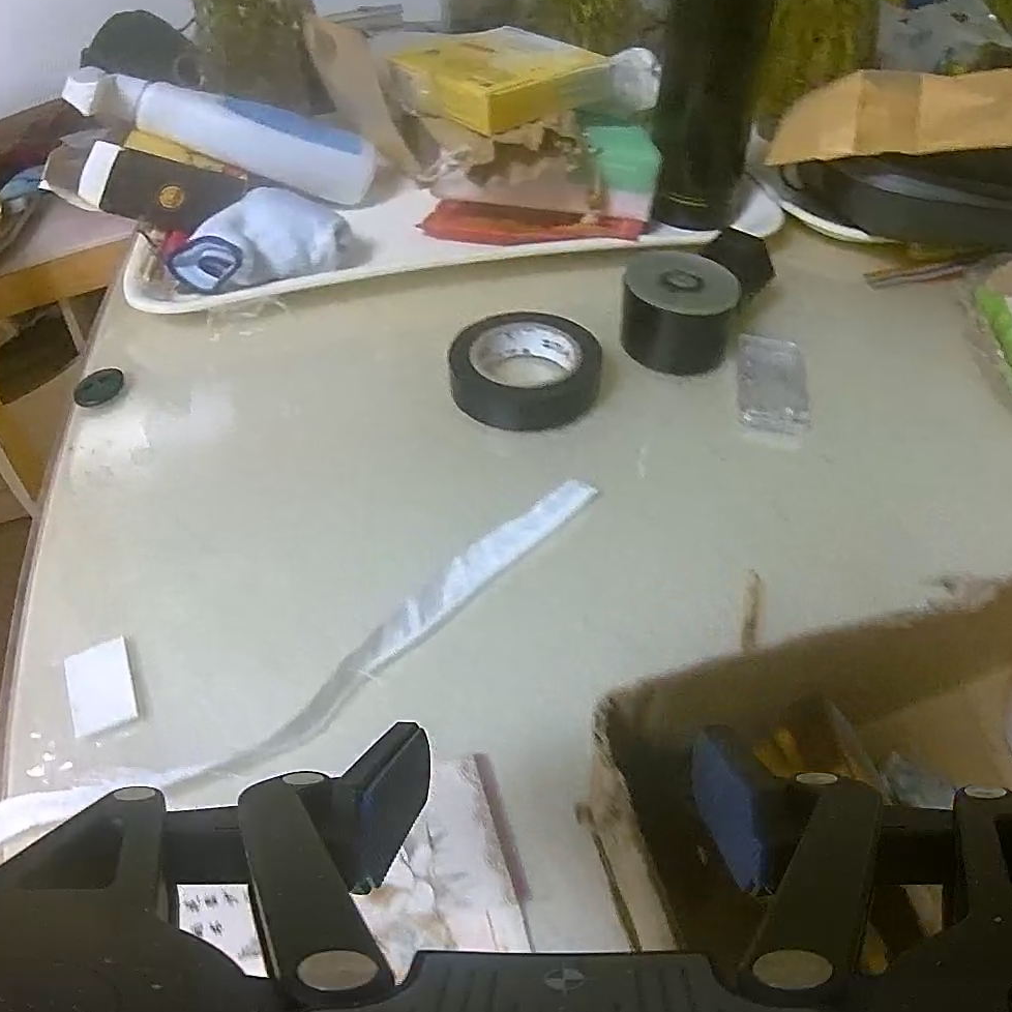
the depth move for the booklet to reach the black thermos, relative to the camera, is farther
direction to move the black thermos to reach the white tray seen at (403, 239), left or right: left
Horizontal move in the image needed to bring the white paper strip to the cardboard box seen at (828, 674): right.
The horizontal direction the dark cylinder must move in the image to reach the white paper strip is left.
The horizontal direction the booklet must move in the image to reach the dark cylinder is right.
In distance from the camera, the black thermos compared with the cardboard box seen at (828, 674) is farther.
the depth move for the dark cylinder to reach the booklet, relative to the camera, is closer
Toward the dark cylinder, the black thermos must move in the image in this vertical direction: down.
